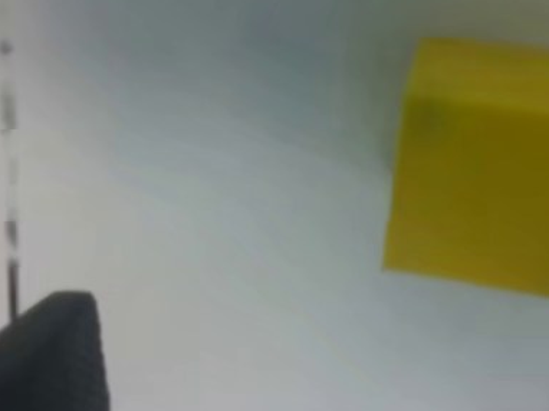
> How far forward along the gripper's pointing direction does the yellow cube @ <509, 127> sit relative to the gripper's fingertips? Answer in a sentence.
In the gripper's forward direction, the gap from the tips to the yellow cube @ <509, 127> measures 4.9 cm.
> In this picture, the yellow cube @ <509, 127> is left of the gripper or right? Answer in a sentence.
Relative to the gripper, the yellow cube @ <509, 127> is on the right.
